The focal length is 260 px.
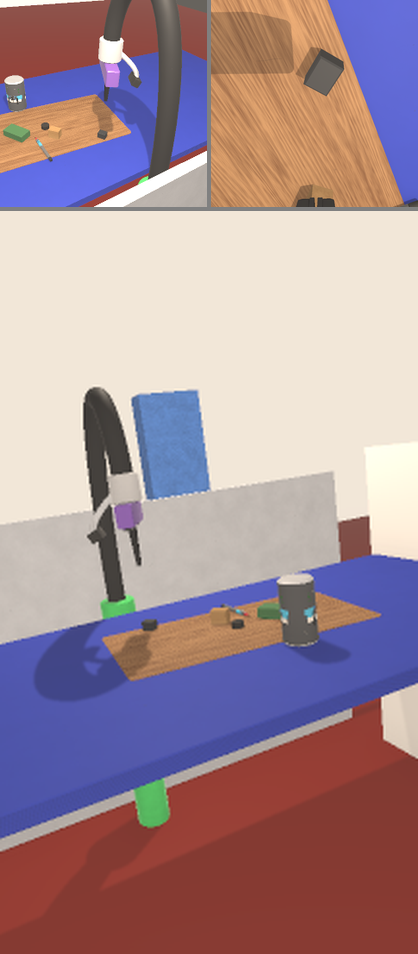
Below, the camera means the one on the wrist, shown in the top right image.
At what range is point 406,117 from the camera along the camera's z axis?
0.24 m

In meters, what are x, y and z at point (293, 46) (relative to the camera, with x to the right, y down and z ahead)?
(-0.017, -0.047, 0.212)

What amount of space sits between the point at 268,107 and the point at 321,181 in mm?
104

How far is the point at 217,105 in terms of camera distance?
0.799 ft

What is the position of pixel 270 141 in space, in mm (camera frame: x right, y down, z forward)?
(-43, 38, 259)

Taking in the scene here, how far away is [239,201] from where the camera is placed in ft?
0.99

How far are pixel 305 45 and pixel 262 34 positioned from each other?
3.5 centimetres

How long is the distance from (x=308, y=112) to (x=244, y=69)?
6.8cm

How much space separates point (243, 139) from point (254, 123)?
23 millimetres

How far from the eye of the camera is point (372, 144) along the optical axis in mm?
254

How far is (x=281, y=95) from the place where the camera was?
23.4cm

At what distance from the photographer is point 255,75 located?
22.7cm

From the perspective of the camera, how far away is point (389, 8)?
0.636 feet

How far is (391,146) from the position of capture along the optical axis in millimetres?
255

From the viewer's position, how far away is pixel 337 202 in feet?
0.97

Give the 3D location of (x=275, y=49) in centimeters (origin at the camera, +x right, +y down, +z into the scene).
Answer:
(-3.2, -4.4, 21.5)
